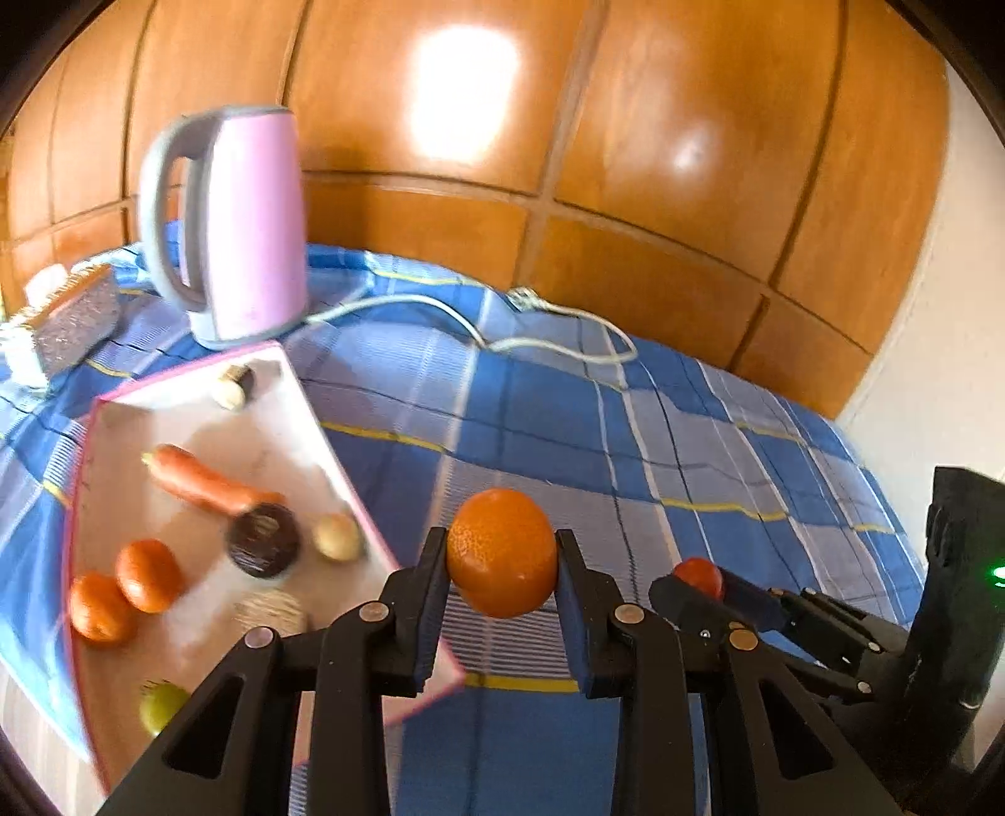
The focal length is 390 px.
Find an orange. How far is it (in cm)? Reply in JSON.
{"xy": [500, 539], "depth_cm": 10.1}
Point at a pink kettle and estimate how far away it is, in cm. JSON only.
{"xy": [242, 241], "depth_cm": 25.4}
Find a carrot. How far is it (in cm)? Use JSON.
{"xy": [176, 471], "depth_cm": 17.0}
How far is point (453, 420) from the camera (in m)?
0.307
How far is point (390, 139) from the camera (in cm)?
36.9
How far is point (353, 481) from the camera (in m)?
0.235
